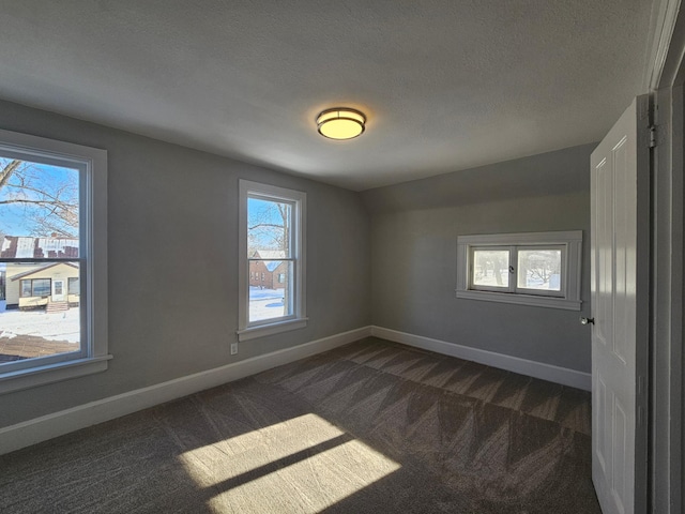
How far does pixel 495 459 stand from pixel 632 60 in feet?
8.06

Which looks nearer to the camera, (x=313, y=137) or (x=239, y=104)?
(x=239, y=104)

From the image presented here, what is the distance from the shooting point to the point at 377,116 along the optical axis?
2.14 m

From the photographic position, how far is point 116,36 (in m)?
1.38

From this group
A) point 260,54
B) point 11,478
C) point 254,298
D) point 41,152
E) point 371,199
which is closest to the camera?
point 260,54

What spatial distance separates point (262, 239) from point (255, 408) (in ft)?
5.93

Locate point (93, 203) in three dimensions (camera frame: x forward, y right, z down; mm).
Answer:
(2293, -1950, -415)

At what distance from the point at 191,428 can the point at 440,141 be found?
3154 mm

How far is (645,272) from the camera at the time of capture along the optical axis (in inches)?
44.6

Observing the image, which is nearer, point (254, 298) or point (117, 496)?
point (117, 496)

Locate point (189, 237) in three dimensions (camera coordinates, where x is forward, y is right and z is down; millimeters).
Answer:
(2828, -1474, -191)

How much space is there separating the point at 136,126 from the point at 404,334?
403cm

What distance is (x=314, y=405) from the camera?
2662mm

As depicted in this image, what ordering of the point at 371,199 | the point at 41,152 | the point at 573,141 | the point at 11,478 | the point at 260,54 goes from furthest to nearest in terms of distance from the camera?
the point at 371,199
the point at 573,141
the point at 41,152
the point at 11,478
the point at 260,54

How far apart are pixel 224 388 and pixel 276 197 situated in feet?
7.11

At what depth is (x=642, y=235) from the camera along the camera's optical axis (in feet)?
3.76

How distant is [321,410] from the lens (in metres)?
2.58

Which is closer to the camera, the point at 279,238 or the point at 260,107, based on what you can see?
the point at 260,107

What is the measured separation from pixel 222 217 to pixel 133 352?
1448mm

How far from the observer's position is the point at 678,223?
1070 mm

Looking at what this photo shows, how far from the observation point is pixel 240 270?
321cm

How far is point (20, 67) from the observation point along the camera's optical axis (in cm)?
161

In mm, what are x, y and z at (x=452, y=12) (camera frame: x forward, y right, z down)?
(1239, 465, -1036)
